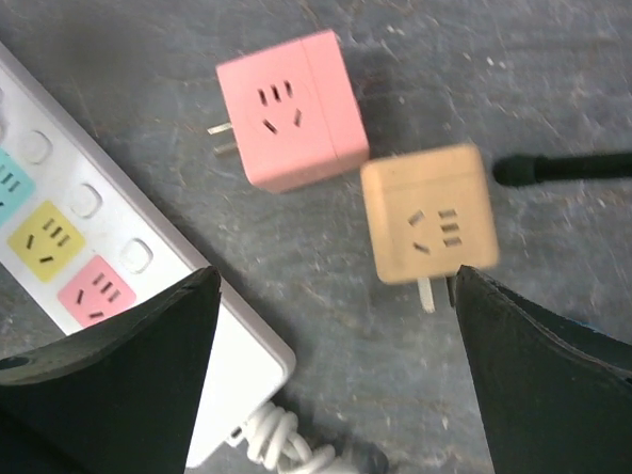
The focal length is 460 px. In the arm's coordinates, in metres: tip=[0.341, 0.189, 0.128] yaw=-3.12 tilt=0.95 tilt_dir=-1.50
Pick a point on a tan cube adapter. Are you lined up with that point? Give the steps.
Tan cube adapter: pixel (428, 211)
Going straight down, the gripper lands at: (352, 266)
Gap right in the picture: about 0.038 m
Gap up in the picture: about 0.026 m
Picture right, in the arm's axes = (cos(yaw), sin(yaw)) = (cos(-3.12), sin(-3.12)) = (-1.000, -0.022)
Picture up, in the arm's axes = (-sin(yaw), cos(yaw)) = (0.022, -1.000)
Move = gap right * picture right + gap up * picture up = 0.038 * (-1.000, -0.022) + 0.026 * (0.022, -1.000) = (-0.037, -0.027) m
Goal = tip + move = (0.341, 0.189) + (-0.037, -0.027) = (0.304, 0.162) m
Distance to move = sqrt((-0.037)^2 + (-0.027)^2) = 0.046 m
Lined up (within 0.02 m)? 0.046 >= 0.02, so no
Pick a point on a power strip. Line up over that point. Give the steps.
Power strip: pixel (68, 224)
Going straight down, the gripper lands at: (352, 266)
Gap right in the picture: about -0.153 m
Gap up in the picture: about 0.023 m
Picture right, in the arm's axes = (cos(yaw), sin(yaw)) = (cos(-3.12), sin(-3.12)) = (-1.000, -0.022)
Picture up, in the arm's axes = (-sin(yaw), cos(yaw)) = (0.022, -1.000)
Move = gap right * picture right + gap up * picture up = -0.153 * (-1.000, -0.022) + 0.023 * (0.022, -1.000) = (0.154, -0.020) m
Goal = tip + move = (0.341, 0.189) + (0.154, -0.020) = (0.495, 0.169) m
Distance to move = sqrt(0.154^2 + (-0.020)^2) = 0.155 m
Already lined up (within 0.02 m)? 0.155 >= 0.02, so no
